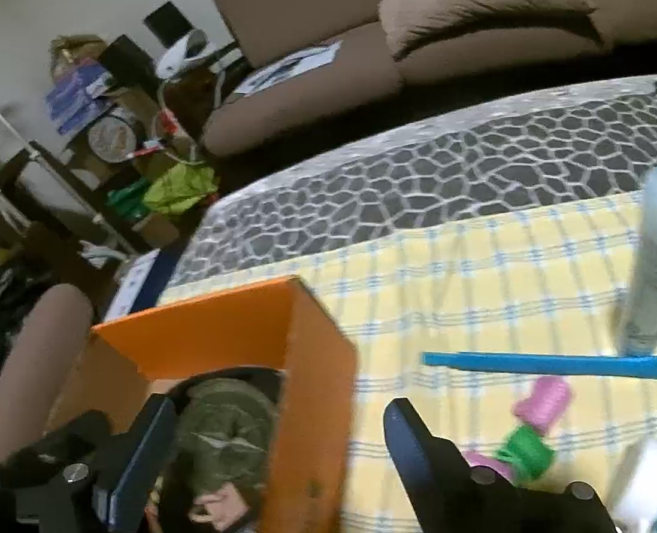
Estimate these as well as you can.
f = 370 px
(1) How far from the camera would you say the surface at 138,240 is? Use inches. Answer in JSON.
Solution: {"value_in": 50.7}
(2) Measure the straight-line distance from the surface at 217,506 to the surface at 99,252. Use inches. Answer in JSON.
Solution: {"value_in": 47.2}
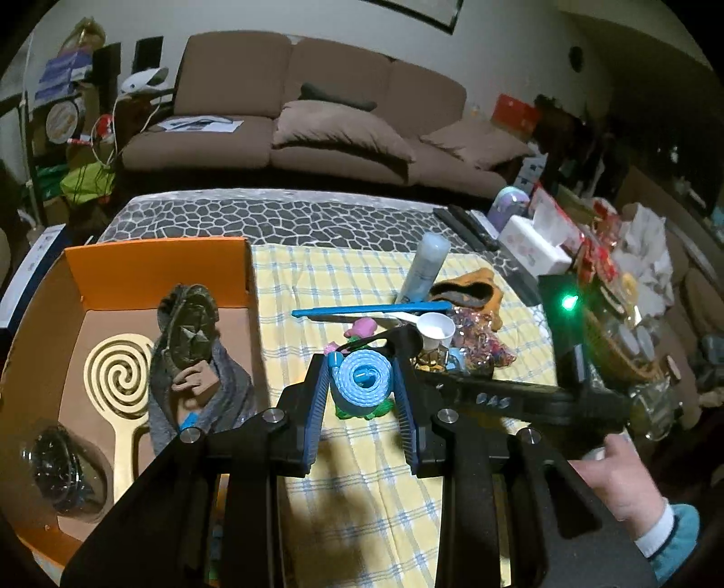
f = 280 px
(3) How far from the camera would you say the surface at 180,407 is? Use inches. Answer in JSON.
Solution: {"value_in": 8.0}
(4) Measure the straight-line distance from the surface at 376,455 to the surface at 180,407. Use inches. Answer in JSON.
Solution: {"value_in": 7.4}
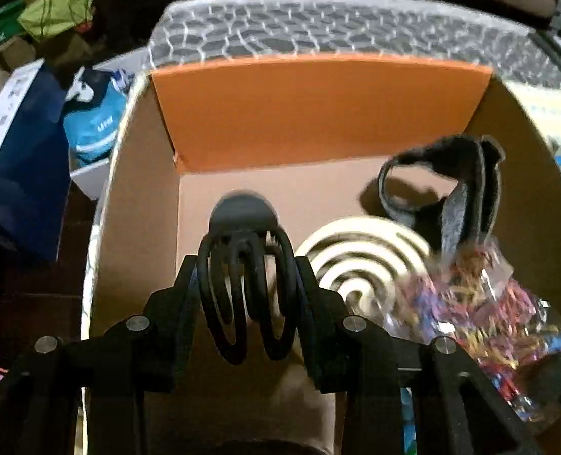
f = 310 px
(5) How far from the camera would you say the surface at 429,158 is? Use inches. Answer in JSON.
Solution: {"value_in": 6.6}
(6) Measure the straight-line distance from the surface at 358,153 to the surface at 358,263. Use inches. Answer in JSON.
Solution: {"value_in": 4.0}
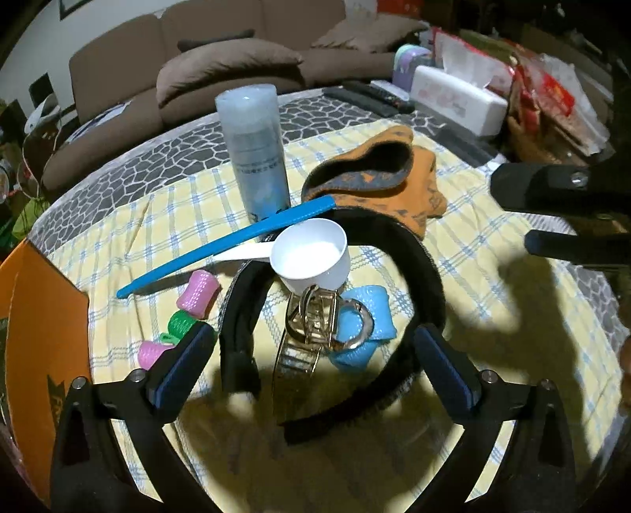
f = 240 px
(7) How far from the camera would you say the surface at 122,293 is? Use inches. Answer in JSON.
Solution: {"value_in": 6.3}
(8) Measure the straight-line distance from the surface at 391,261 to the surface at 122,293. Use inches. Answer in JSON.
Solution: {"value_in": 8.9}
